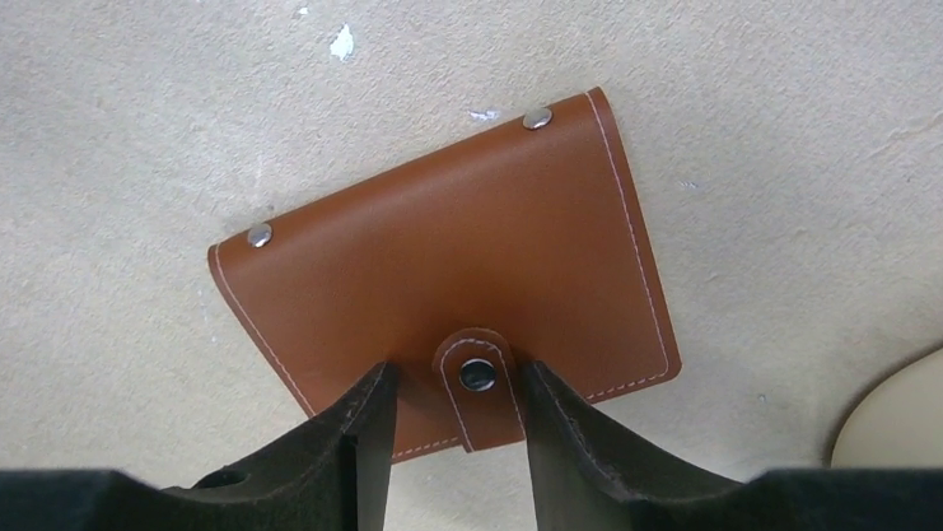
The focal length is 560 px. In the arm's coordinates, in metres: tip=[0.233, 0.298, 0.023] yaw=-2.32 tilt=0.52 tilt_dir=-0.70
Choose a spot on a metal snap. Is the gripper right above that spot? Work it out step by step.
Metal snap: at (479, 372)
Where the gripper would land: (458, 371)
Gap right in the picture ≈ 0.005 m
Gap up in the picture ≈ 0.003 m
Picture right, in the arm's axes = (cos(yaw), sin(yaw)) = (cos(-2.32), sin(-2.32)) = (-0.681, -0.732)
Picture up, in the arm's axes = (-sin(yaw), cos(yaw)) = (0.732, -0.681)
Move = gap right × picture right + gap up × picture up = 0.005 × (-0.681, -0.732) + 0.003 × (0.732, -0.681) = (-0.001, -0.006) m
Target = tip + move = (0.233, 0.298) + (-0.001, -0.006) = (0.232, 0.292) m
Distance to move = √((-0.001)² + (-0.006)²) = 0.006 m
Lined up (within 0.02 m)? 0.006 < 0.02, so yes
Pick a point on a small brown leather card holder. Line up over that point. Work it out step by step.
Small brown leather card holder: at (471, 261)
Where the gripper would land: (458, 371)
Gap right in the picture ≈ 0.003 m
Gap up in the picture ≈ 0.032 m
Picture right, in the arm's axes = (cos(yaw), sin(yaw)) = (cos(-2.32), sin(-2.32)) = (-0.681, -0.732)
Picture up, in the arm's axes = (-sin(yaw), cos(yaw)) = (0.732, -0.681)
Move = gap right × picture right + gap up × picture up = 0.003 × (-0.681, -0.732) + 0.032 × (0.732, -0.681) = (0.021, -0.024) m
Target = tip + move = (0.233, 0.298) + (0.021, -0.024) = (0.254, 0.274) m
Distance to move = √(0.021² + (-0.024)²) = 0.032 m
Lined up before the move (within 0.02 m)? 0.032 ≥ 0.02, so no
